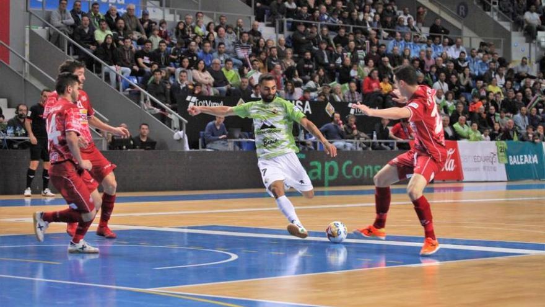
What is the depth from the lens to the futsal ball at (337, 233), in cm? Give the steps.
Edge pixels: (325, 232), (347, 232)
Real size across the view ≈ 28.0 cm
Apparent size = 347 - 325 = 22 px
Focal length ≈ 940 px
Depth = focal length · real size / apparent size = 940 · 28.0 / 22 = 1196.4 cm
